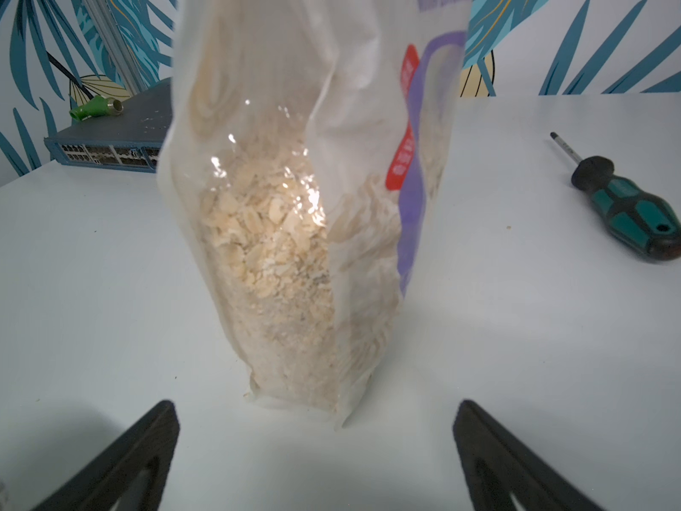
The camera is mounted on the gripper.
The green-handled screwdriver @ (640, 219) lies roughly 0.238 metres from the fingertips.
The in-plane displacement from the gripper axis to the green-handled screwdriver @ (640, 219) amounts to 0.209 metres right and 0.023 metres up.
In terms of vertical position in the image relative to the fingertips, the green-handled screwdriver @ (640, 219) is further up.
